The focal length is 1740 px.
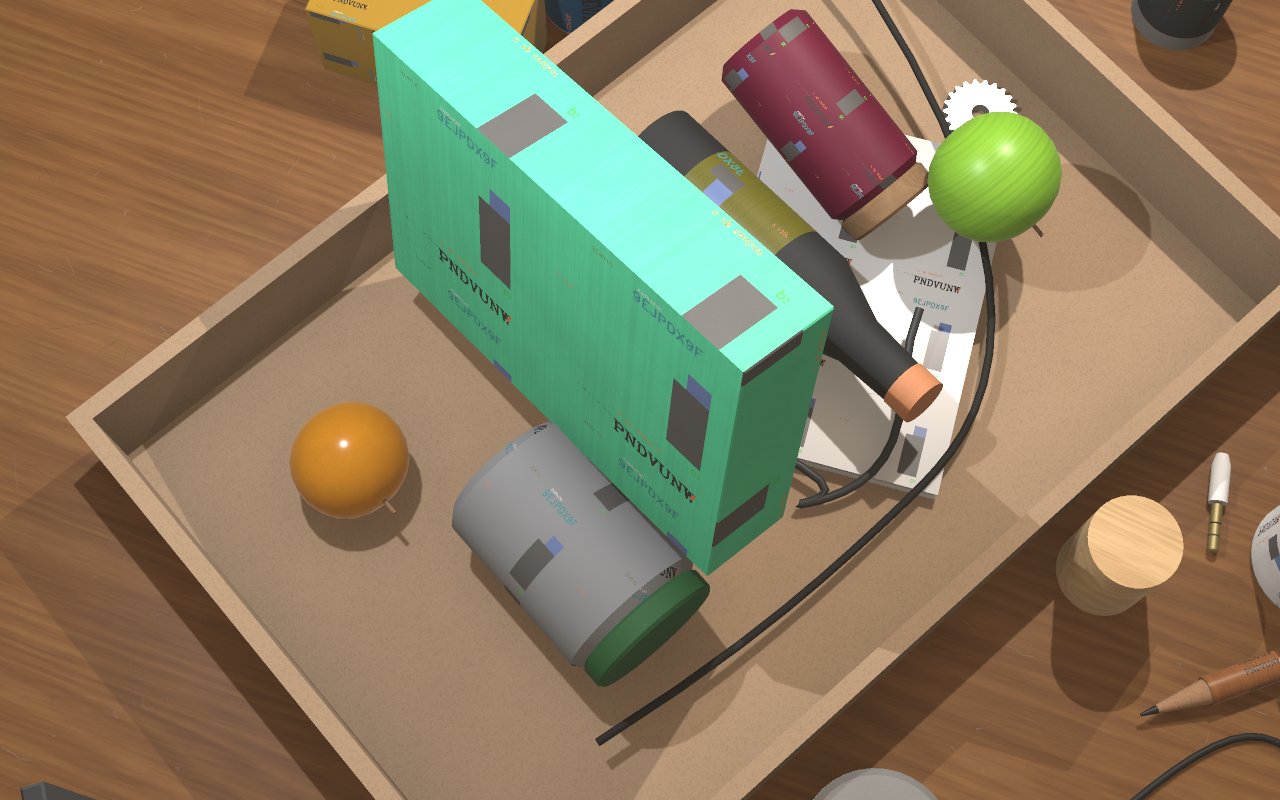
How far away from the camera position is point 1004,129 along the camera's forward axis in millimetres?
984

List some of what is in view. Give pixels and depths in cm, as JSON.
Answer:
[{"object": "box", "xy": [597, 277], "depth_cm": 82.4}, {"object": "jar", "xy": [577, 554], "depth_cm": 92.7}]

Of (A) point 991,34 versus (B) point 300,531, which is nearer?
(B) point 300,531

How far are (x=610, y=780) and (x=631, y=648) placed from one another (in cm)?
10.0

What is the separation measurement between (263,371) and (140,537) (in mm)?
121

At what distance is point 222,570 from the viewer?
1.01m

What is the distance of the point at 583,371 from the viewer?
896mm

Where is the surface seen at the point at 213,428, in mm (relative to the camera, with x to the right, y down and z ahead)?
(-254, 17, 1040)

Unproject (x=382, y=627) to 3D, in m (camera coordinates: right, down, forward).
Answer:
(-0.148, 0.131, 1.003)

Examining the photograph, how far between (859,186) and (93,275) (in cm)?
47.0

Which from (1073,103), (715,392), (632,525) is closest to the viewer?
(715,392)

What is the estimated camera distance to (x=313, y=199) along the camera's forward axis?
42.98 inches

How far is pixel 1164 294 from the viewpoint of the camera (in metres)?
1.07

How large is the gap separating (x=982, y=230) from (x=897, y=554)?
194 millimetres

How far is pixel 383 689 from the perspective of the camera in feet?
3.25

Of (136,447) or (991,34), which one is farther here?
(991,34)

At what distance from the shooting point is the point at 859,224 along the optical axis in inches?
40.55

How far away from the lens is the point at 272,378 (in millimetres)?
1051
